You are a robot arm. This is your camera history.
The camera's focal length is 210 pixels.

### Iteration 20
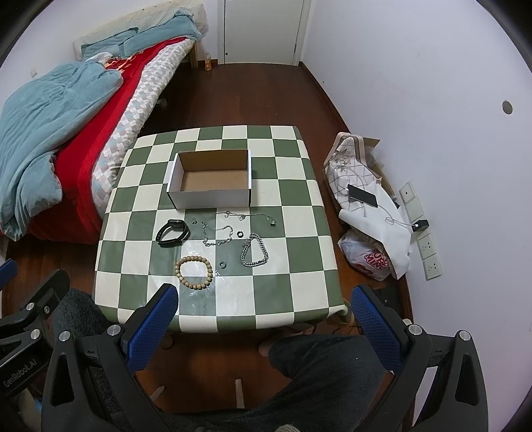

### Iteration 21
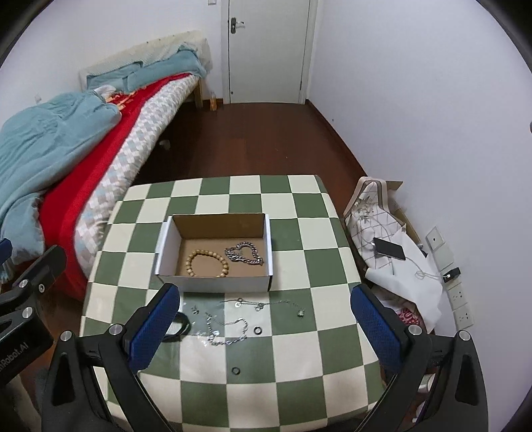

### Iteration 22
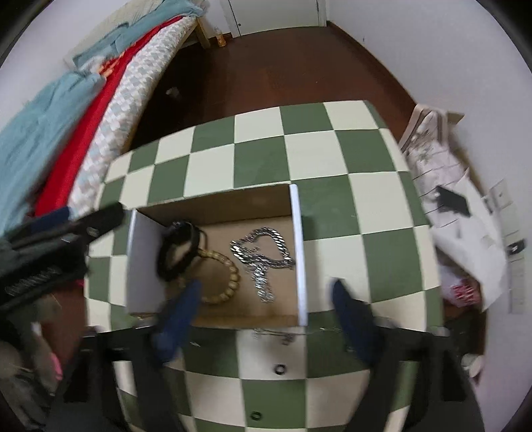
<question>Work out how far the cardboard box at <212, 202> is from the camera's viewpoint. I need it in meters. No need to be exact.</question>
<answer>0.21</answer>
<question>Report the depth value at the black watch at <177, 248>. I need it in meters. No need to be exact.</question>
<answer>0.25</answer>
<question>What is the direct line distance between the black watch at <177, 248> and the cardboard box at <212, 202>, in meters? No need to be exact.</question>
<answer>0.10</answer>
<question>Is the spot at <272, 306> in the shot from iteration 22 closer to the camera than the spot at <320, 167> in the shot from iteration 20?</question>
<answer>yep</answer>
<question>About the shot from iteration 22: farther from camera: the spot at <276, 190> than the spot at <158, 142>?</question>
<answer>nope</answer>
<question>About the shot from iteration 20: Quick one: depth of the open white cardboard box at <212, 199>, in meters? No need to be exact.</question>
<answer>0.44</answer>
